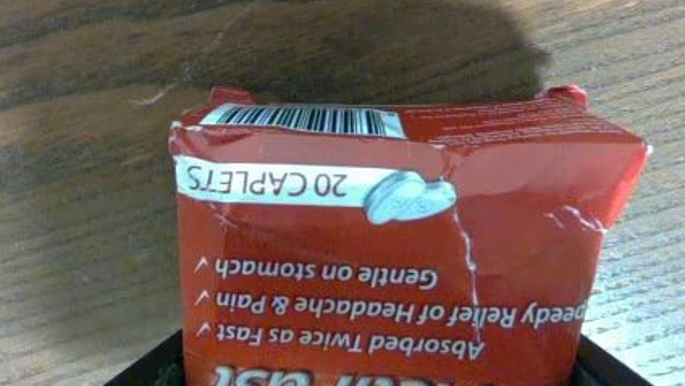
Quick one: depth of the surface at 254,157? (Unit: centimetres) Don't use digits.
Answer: seven centimetres
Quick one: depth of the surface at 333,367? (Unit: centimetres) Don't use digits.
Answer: seven centimetres
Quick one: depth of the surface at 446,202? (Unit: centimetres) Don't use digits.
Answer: seven centimetres
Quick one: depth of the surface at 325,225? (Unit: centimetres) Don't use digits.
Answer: seven centimetres
